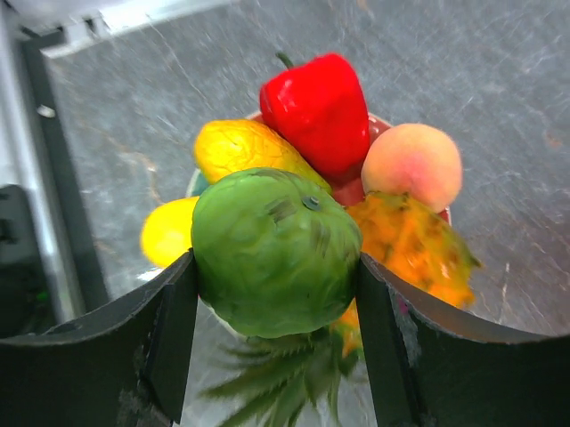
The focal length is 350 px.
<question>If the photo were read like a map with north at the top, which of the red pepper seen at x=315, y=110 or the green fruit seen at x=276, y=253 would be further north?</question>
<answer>the red pepper</answer>
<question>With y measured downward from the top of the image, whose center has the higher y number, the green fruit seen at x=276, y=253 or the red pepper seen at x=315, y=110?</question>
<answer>the green fruit</answer>
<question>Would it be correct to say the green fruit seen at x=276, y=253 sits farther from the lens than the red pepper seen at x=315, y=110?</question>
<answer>no</answer>
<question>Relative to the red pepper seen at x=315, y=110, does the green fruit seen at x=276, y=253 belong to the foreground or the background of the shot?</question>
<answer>the foreground</answer>
